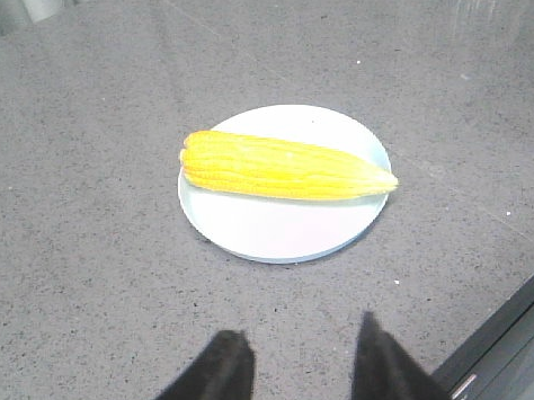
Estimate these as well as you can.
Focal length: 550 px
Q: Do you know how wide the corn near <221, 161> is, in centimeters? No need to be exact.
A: about 4 centimeters
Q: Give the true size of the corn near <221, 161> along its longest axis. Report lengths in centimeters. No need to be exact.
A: about 18 centimeters
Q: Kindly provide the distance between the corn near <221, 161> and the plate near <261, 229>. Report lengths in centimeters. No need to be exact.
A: about 6 centimeters
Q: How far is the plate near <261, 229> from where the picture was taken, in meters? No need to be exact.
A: about 0.46 meters
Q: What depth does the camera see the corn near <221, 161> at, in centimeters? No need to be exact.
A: about 45 centimeters
